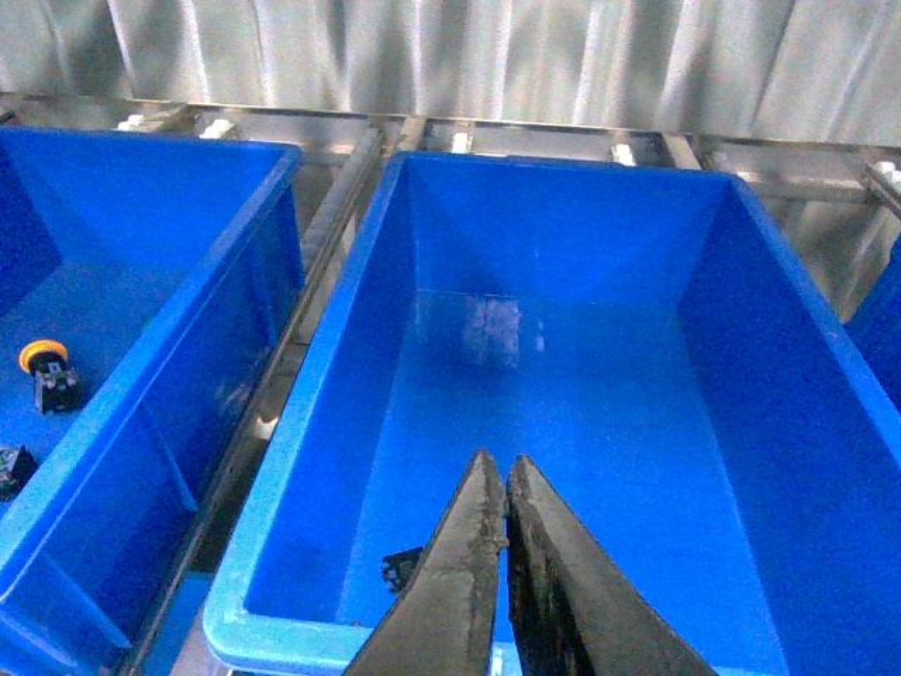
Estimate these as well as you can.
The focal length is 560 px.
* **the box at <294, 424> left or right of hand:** Left
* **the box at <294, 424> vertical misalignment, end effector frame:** 13.5 cm down
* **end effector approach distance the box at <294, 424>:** 18.7 cm
